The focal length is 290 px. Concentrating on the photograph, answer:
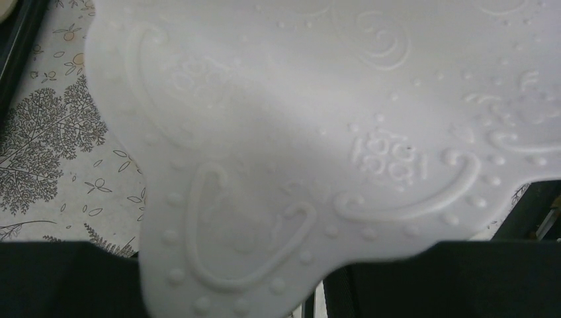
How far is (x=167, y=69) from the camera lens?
7.3cm

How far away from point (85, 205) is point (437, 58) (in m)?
0.230

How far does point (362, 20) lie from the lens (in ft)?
0.298

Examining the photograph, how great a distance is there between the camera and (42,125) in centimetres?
21.5

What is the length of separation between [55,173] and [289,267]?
8.79 inches

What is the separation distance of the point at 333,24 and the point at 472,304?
8.4cm

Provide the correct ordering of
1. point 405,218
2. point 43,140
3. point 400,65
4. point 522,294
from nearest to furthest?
point 522,294 → point 405,218 → point 400,65 → point 43,140

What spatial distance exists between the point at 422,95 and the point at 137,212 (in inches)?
7.65

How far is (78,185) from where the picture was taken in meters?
0.205

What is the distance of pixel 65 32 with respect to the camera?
23.3cm

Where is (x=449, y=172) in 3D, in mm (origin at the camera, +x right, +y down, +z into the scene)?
(43, 3, 72)

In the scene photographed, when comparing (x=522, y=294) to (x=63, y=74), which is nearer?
(x=522, y=294)

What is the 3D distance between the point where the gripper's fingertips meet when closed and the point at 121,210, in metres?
0.125

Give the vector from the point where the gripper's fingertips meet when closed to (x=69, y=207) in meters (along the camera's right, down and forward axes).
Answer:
(-0.150, 0.013, 0.052)

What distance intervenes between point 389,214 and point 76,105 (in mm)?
246

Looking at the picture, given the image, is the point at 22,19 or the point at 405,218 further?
the point at 22,19

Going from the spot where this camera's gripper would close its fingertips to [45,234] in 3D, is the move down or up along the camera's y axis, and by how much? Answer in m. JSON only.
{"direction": "down", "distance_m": 0.032}

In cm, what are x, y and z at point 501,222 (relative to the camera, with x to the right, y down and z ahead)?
(15.8, 4.3, 20.2)

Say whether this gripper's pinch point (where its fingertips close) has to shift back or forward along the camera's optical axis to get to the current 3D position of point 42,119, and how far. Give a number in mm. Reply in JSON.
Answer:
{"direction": "forward", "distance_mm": 67}

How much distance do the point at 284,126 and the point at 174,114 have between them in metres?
0.028

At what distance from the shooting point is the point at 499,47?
0.088 meters

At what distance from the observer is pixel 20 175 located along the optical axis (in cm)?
20.6

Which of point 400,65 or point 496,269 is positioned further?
point 400,65

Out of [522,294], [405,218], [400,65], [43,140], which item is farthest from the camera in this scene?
[43,140]

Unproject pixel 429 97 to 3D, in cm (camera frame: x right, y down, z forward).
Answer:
(4.3, -1.9, 8.3)

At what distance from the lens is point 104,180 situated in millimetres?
206

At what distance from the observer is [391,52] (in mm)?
88
